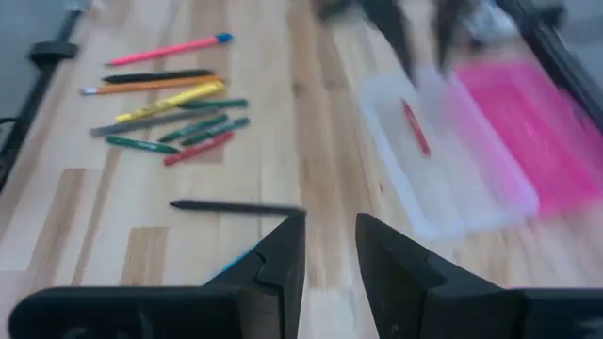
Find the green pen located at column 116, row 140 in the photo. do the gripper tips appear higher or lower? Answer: Lower
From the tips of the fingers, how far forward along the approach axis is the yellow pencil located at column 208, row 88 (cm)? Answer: 31.9 centimetres
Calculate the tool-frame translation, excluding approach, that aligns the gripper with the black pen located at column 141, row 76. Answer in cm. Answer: Left 22.8 centimetres / up 3.1 centimetres
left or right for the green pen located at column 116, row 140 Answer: Left
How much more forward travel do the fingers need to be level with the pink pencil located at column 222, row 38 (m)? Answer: 0.406 metres
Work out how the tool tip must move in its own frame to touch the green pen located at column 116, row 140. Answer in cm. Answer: Left 23.1 centimetres / down 3.6 centimetres / forward 25.2 centimetres
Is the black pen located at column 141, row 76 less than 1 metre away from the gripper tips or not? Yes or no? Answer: Yes
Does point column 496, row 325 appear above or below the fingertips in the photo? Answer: Below
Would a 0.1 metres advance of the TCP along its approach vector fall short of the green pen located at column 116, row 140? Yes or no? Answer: Yes
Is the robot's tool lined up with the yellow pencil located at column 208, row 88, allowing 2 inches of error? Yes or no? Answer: No
